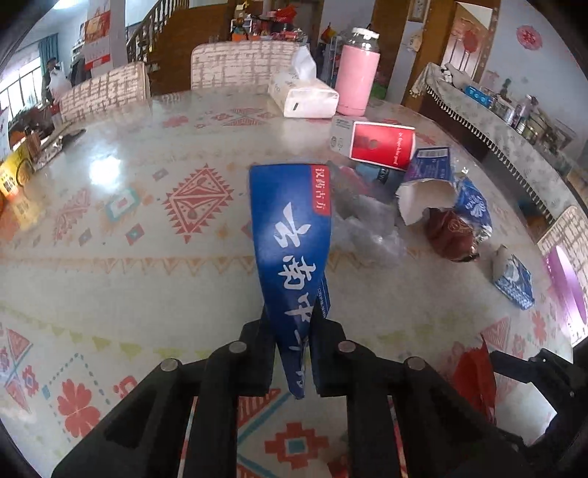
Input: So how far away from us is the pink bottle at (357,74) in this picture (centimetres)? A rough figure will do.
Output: 30 centimetres
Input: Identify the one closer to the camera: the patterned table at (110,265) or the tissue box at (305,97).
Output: The patterned table
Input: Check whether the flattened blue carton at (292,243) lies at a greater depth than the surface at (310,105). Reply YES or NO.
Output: NO
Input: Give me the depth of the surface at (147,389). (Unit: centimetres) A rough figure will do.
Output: 5 centimetres
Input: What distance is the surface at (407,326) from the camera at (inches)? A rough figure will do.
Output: 6 inches
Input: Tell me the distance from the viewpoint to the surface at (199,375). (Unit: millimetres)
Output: 68 millimetres
